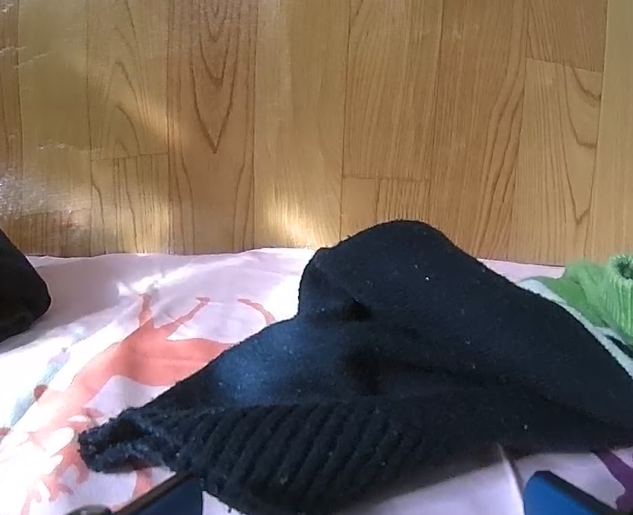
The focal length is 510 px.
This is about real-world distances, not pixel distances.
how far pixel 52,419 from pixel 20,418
22 mm.
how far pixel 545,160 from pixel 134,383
436 mm.
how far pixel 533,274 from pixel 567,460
302 mm.
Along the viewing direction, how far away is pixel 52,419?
225 mm.
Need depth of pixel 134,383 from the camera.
262 mm.
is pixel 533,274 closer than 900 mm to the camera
Yes.
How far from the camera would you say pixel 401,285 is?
230 mm.
